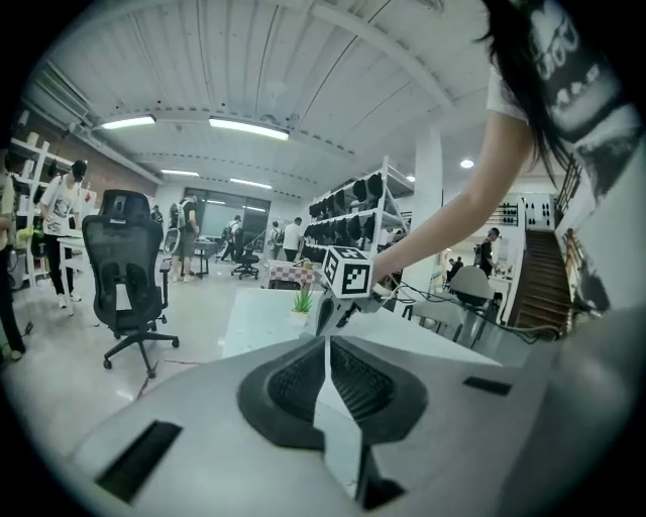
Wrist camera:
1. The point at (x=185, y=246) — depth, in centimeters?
234.1 centimeters
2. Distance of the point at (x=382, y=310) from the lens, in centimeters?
65.5 centimeters
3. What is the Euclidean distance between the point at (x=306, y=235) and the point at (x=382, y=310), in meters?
2.502 meters
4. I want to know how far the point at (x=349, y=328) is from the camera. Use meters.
0.459 meters
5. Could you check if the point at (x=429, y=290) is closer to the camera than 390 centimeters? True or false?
true
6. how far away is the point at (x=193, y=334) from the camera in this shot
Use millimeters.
1180 millimeters
